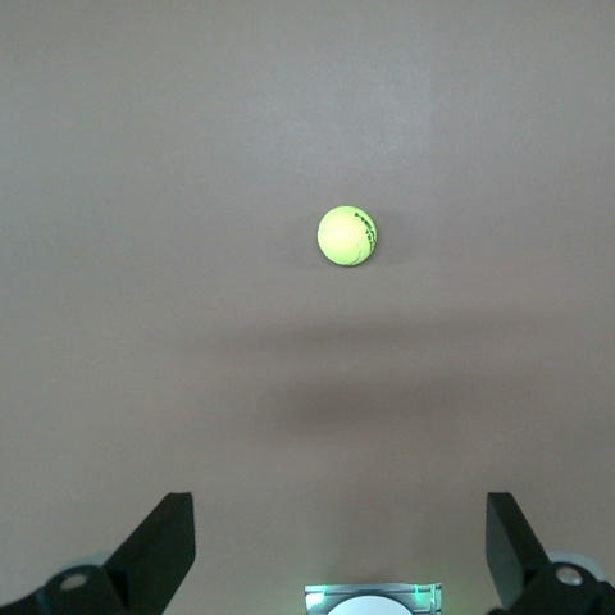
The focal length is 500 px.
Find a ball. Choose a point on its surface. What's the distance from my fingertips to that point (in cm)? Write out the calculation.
Where the fingertips would meet: pixel (341, 500), depth ≈ 16.4 cm
Ball: pixel (347, 237), depth ≈ 53.6 cm
Forward = object depth − fingertip depth = 53.6 − 16.4 = 37.2 cm
Right of the fingertips ≈ -1.7 cm
Down from the fingertips ≈ -14.4 cm
Distance = √(forward² + right² + down²) = √(37.2² + (-1.7)² + (-14.4)²) = 39.9 cm
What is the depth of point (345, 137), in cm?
56.4
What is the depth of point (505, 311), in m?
0.608
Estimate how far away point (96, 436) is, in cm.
64.2
